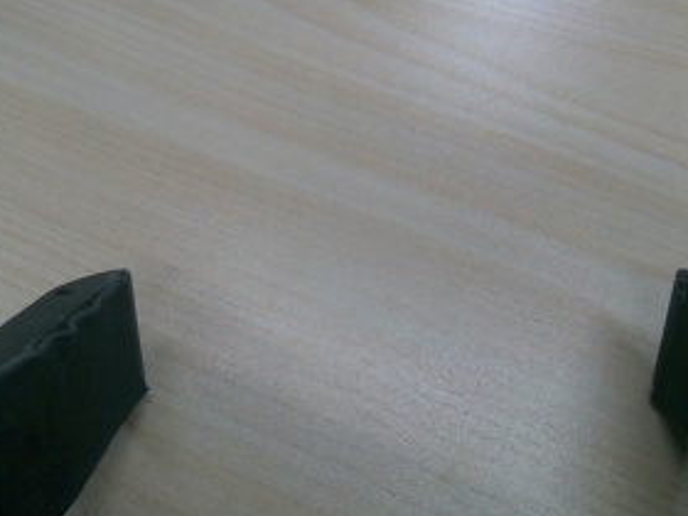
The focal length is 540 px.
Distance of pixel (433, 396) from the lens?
9.8cm.

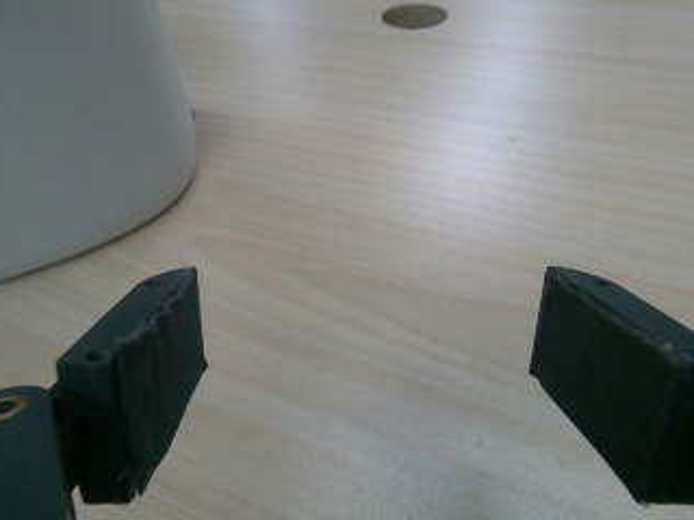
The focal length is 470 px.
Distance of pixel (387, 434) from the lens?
14.6cm.

